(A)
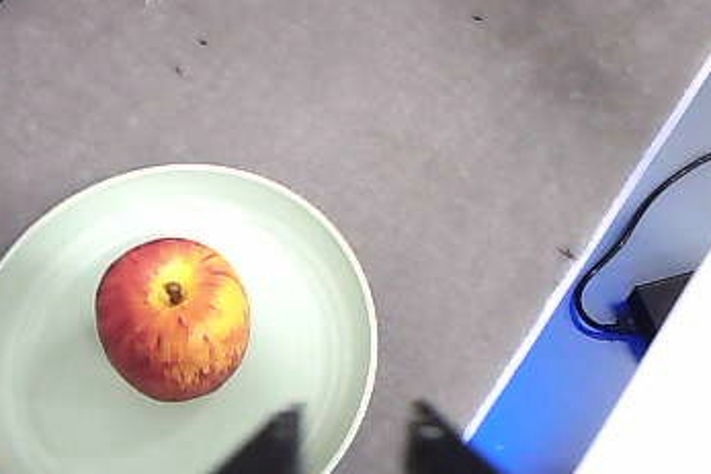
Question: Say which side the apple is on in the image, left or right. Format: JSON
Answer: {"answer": "left"}

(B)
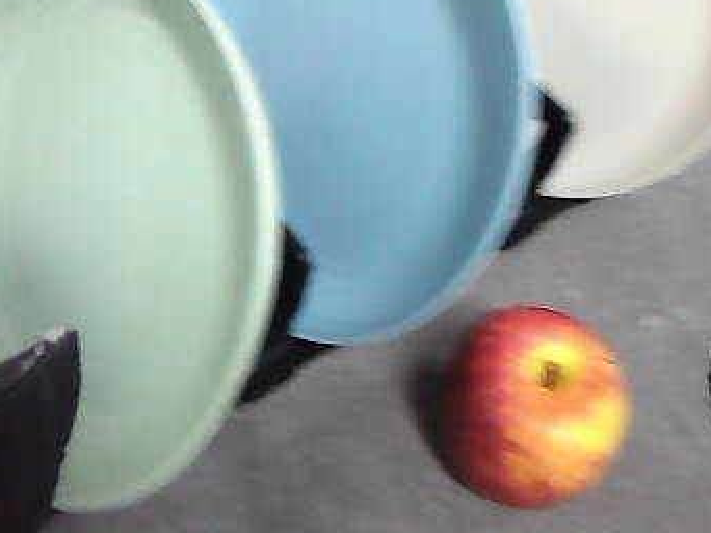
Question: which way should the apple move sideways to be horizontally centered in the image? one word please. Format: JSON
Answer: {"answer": "left"}

